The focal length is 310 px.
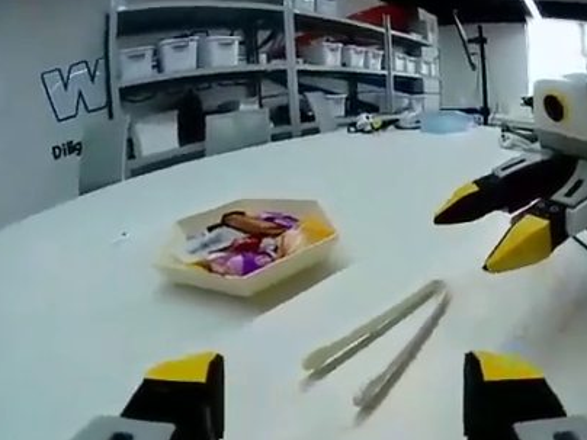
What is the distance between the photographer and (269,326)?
0.24m

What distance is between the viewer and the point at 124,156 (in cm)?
130.7

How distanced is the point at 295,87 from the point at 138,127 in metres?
1.33

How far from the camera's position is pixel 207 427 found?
73mm

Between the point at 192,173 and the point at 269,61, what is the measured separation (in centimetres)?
230.4

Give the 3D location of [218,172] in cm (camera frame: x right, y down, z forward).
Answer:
(-21.3, -13.3, 84.2)

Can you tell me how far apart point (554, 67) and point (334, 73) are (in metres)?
3.71

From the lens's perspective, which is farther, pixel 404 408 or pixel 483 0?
pixel 483 0

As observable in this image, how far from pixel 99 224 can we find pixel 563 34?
588.1 centimetres

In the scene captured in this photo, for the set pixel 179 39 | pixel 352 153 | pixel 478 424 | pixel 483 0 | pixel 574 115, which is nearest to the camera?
pixel 478 424

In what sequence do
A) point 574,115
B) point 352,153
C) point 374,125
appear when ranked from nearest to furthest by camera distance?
point 574,115
point 352,153
point 374,125

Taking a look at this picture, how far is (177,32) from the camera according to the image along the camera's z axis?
224.4 cm

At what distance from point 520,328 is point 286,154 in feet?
2.86

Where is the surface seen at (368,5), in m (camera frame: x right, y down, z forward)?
(0.935, -3.067, 3.489)

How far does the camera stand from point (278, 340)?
0.22 m

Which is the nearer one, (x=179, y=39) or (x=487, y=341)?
(x=487, y=341)

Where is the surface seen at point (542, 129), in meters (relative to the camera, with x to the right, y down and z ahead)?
(0.203, -0.077, 0.184)

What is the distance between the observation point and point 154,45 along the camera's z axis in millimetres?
1862

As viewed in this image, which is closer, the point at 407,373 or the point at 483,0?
the point at 407,373

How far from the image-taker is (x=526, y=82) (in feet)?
11.53

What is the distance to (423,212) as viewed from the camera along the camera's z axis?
414 mm

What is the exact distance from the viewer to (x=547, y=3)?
2.71m

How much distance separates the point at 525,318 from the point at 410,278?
116 mm
